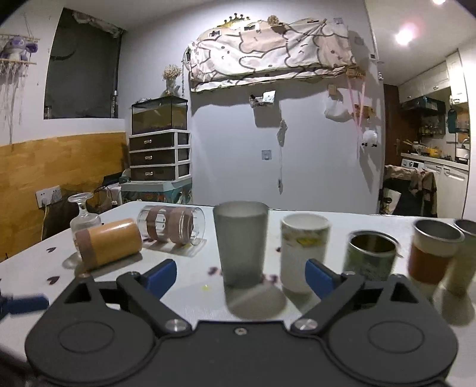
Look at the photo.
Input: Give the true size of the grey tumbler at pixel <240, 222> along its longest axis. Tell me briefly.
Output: Measured along its longest side, the grey tumbler at pixel <240, 222> is about 12.3 cm.
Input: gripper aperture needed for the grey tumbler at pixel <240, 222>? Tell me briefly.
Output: The breadth of the grey tumbler at pixel <240, 222> is about 6.4 cm.
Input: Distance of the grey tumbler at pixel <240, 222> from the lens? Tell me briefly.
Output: In camera coordinates, the grey tumbler at pixel <240, 222> has a depth of 26.5 cm.
